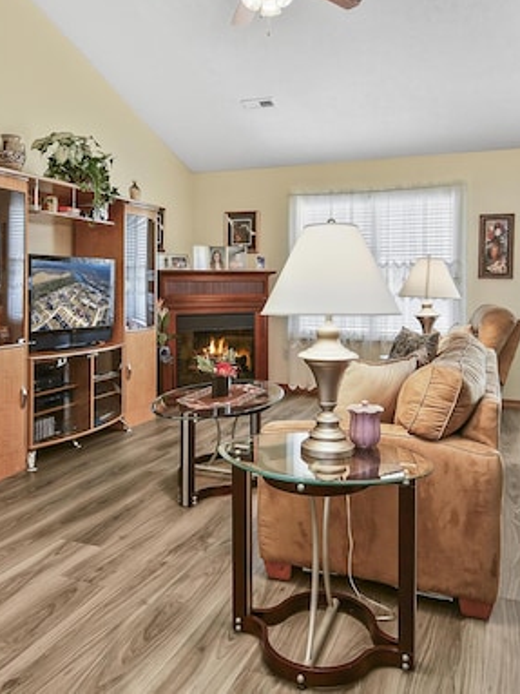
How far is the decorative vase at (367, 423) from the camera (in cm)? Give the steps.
Edges: (365, 401), (365, 450)
Physical size ~ 16.3 cm
Apparent size = 450 - 401 = 49 px
Focal length ~ 590 px
Depth = focal length * physical size / apparent size = 590 * 16.3 / 49 = 196.3 cm
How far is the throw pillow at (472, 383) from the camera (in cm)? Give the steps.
Edges: (458, 329), (449, 436)
Physical size ~ 42.9 cm
Apparent size = sqrt((458 - 449)**2 + (436 - 329)**2) = 107 px
Depth = focal length * physical size / apparent size = 590 * 42.9 / 107 = 236.6 cm
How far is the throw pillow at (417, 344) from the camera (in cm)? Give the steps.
Edges: (390, 347), (438, 352)
Physical size ~ 28.8 cm
Apparent size = sqrt((438 - 390)**2 + (352 - 347)**2) = 48 px
Depth = focal length * physical size / apparent size = 590 * 28.8 / 48 = 354.0 cm
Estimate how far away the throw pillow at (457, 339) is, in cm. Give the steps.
Edges: (437, 351), (477, 338)
Physical size ~ 22.1 cm
Apparent size = sqrt((477 - 437)**2 + (351 - 338)**2) = 42 px
Depth = focal length * physical size / apparent size = 590 * 22.1 / 42 = 310.5 cm
